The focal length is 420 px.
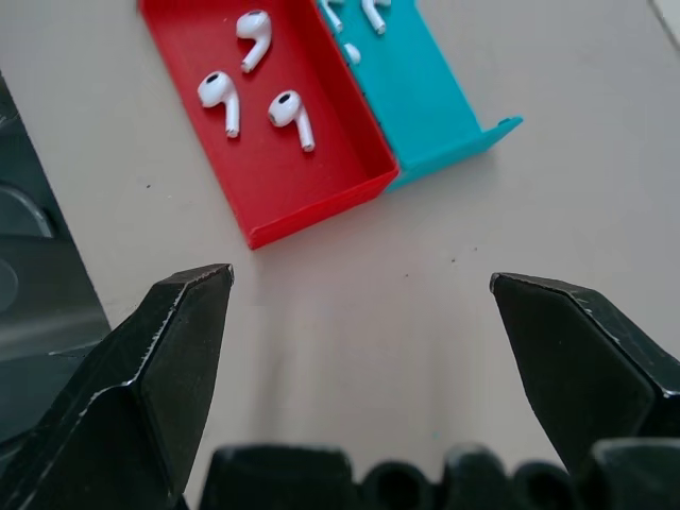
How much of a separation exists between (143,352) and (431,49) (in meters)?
0.235

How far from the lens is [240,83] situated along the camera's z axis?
212 millimetres

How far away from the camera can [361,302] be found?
0.667 feet

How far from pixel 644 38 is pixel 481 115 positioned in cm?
14.2

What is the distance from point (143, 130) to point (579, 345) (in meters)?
0.200

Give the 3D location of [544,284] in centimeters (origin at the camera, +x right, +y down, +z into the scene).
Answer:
(4.1, 0.6, 8.2)

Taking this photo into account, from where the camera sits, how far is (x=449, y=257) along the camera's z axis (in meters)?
0.217

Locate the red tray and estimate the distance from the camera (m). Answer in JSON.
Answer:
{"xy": [320, 181], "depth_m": 0.209}

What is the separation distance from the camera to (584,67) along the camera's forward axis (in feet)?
0.854

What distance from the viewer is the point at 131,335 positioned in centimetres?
6.3

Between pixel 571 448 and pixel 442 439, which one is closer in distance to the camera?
pixel 571 448

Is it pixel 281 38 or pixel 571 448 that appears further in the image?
pixel 281 38

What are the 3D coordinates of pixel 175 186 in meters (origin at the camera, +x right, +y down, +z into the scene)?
(-0.075, -0.032, 0.198)

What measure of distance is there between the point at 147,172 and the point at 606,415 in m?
0.196

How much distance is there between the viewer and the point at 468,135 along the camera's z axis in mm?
228

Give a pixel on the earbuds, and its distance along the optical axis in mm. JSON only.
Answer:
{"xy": [285, 108], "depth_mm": 204}

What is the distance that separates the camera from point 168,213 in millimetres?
195

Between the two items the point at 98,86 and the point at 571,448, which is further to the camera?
the point at 98,86

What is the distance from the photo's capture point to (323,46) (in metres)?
0.205
